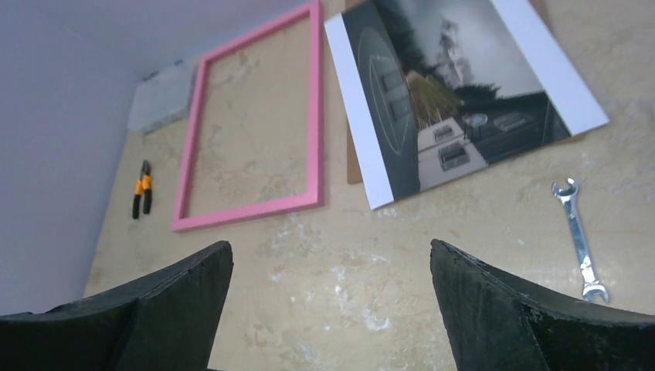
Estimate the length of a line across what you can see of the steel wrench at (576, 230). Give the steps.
Real size: about 11.2 cm
Endpoints: (566, 190), (594, 294)
Apparent size = sqrt((594 - 566)^2 + (294 - 190)^2) = 108 px
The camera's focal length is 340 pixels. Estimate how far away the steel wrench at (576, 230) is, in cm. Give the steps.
Distance from the camera = focal length * real size / apparent size = 340 * 11.2 / 108 = 35.3 cm
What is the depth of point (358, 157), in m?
0.518
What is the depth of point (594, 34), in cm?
41.2
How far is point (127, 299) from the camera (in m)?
0.078
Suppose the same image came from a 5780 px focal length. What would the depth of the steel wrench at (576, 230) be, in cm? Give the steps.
Distance from the camera = focal length * real size / apparent size = 5780 * 11.2 / 108 = 599.4 cm
